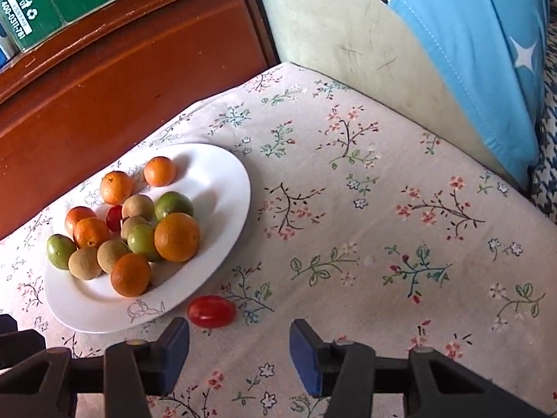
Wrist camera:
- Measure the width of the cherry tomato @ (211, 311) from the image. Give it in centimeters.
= 2.1
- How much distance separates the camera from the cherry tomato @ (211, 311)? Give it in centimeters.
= 21.5
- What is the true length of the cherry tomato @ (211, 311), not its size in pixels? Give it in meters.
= 0.031
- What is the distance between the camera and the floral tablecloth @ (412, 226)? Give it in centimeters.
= 21.2
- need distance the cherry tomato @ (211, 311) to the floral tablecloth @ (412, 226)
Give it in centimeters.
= 13.7
